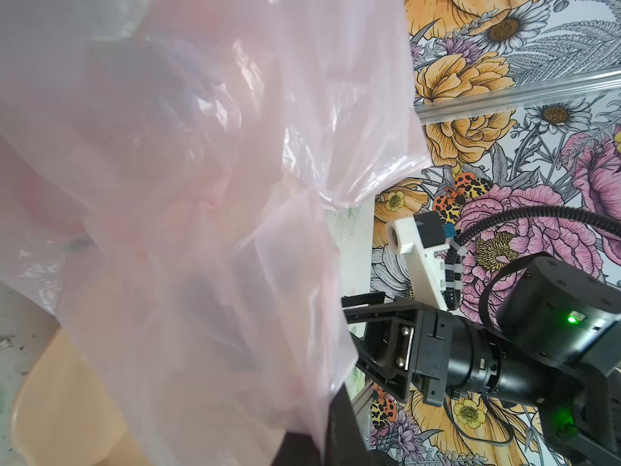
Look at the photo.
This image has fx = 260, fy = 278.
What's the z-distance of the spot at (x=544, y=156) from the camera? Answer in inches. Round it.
24 in
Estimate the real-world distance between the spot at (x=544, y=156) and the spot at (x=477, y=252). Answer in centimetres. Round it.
27 cm
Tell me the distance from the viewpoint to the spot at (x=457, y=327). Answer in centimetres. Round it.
21 cm
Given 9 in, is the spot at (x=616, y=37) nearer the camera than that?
no
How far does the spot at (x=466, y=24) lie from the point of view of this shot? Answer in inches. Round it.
19 in
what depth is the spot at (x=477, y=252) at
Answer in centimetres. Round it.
67 cm
